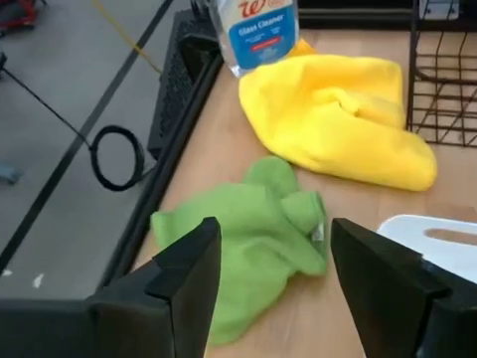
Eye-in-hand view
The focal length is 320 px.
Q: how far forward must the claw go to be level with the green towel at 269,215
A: 0.144 m
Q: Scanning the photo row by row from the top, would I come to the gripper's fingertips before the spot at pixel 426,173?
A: no
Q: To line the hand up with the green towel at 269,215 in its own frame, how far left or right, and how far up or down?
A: 0.006 m right, then 0.061 m down
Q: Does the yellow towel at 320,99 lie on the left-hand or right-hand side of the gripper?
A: right
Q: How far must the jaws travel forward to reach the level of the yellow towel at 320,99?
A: 0.305 m
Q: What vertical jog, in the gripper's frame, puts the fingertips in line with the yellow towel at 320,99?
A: 0.016 m up
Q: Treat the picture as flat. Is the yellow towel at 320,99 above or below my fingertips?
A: above
